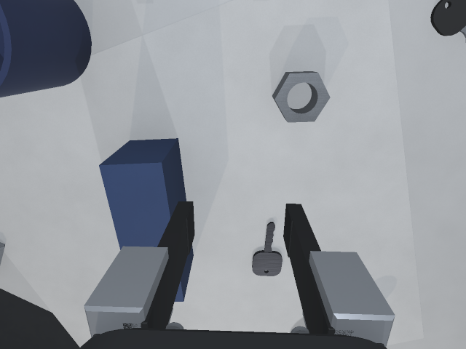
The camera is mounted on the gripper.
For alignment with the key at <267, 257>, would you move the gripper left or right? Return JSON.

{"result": "right"}

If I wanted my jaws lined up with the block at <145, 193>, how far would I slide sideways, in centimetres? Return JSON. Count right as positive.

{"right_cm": -6}

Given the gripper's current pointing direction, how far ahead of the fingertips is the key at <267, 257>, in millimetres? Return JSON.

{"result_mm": 73}

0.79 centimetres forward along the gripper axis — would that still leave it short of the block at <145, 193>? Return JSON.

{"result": true}

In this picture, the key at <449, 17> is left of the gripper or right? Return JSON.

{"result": "right"}

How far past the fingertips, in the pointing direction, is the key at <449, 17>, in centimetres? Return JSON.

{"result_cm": 7}

